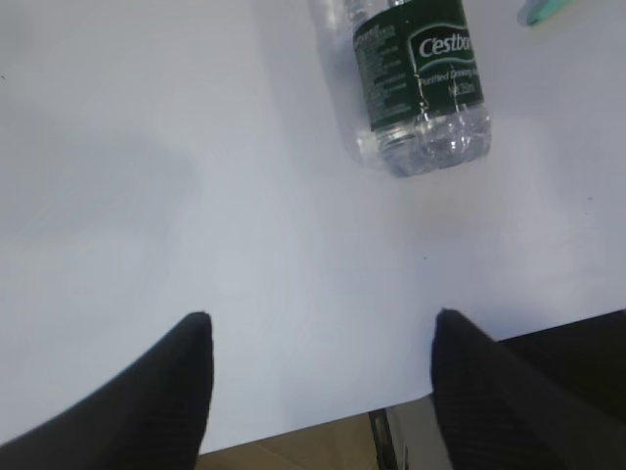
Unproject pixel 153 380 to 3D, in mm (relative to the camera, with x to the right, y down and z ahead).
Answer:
(-28, 29, 86)

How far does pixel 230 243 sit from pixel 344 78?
123 mm

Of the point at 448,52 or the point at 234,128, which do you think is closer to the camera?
the point at 448,52

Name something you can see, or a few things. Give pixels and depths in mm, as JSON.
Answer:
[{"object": "brown floor strip", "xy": [294, 446], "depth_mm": 325}]

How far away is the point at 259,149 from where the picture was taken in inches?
11.68

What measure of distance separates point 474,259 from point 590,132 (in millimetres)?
103

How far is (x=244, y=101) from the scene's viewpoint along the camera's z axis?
0.294m

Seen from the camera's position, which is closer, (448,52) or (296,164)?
(448,52)

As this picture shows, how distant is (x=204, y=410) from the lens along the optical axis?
11.3 cm

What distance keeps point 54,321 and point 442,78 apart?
274 millimetres

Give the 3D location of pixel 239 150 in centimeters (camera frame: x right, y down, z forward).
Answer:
(-4.6, -4.2, 29.7)

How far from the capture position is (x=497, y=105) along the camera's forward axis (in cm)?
29.3

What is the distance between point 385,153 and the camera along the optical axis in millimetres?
260

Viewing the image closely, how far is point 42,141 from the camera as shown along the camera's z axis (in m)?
0.297

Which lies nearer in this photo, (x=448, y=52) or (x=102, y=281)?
(x=448, y=52)

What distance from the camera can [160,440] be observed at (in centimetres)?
8.5

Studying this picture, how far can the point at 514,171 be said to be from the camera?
0.297 meters

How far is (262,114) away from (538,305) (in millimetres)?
210
